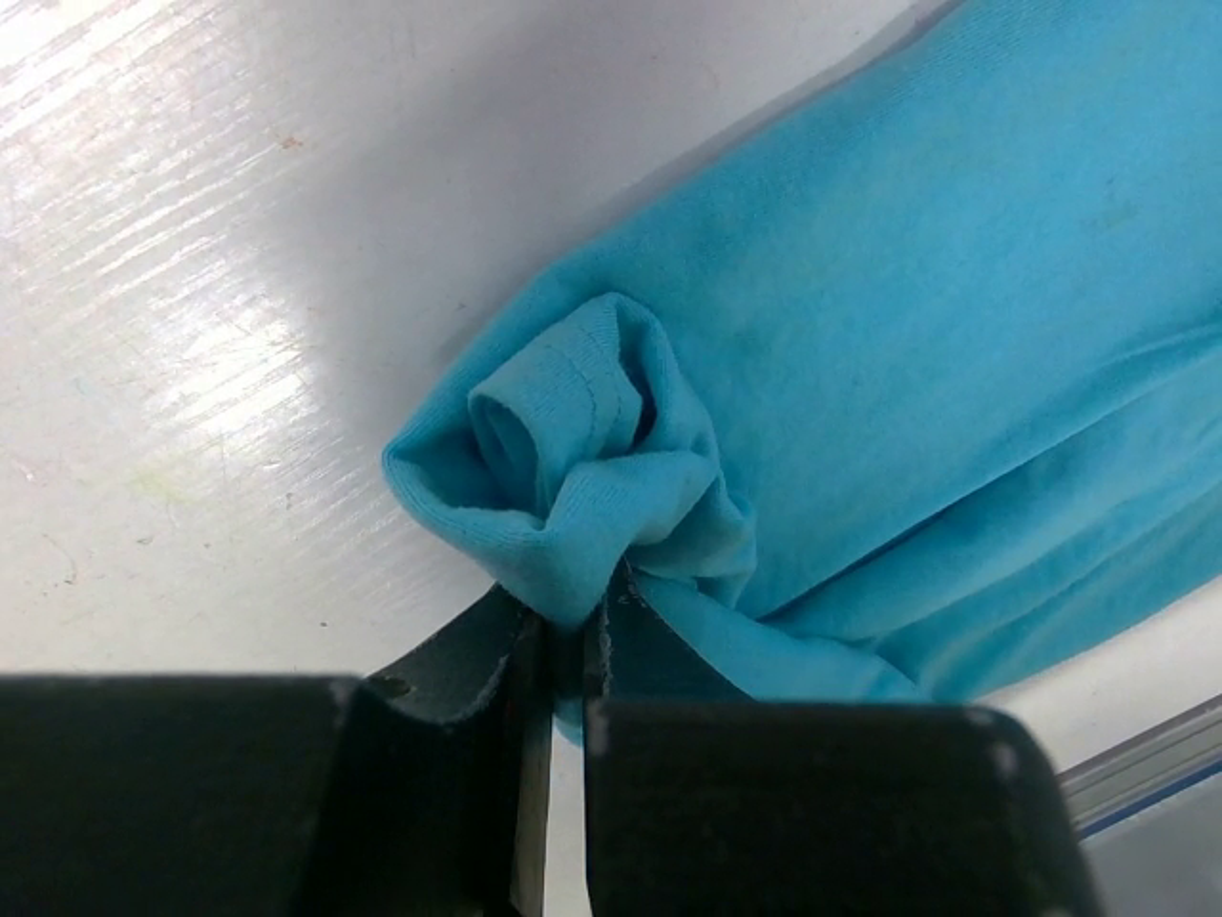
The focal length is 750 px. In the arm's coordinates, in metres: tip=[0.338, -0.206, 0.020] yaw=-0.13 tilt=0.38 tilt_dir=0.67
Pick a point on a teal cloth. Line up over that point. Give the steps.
Teal cloth: pixel (881, 392)
Spot straight below the gripper: (568, 522)
Gap right in the picture ~ 0.067 m
Gap up in the picture ~ 0.023 m
Picture right, in the arm's axes = (cos(yaw), sin(yaw)) = (cos(-0.13), sin(-0.13)) = (0.992, -0.130)
Picture up, in the arm's axes = (-sin(yaw), cos(yaw)) = (0.130, 0.992)
Move = gap right * picture right + gap up * picture up = 0.067 * (0.992, -0.130) + 0.023 * (0.130, 0.992) = (0.069, 0.014) m
New position = tip + move = (0.338, -0.206) + (0.069, 0.014) = (0.407, -0.192) m
Distance to move = sqrt(0.069**2 + 0.014**2) = 0.070 m
Lined up before moving (within 0.02 m)? 0.070 >= 0.02, so no
